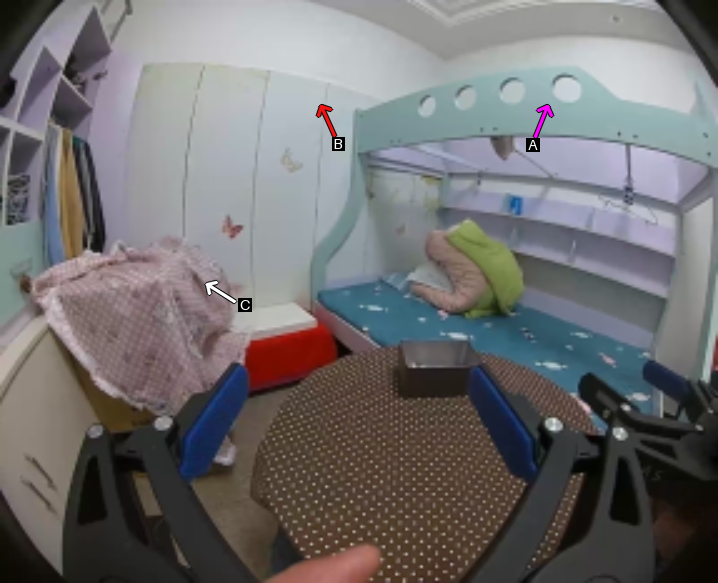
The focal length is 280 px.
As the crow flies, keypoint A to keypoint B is 1.28 m.
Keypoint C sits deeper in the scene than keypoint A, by 0.42 m.
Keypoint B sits 1.42 m from the camera.
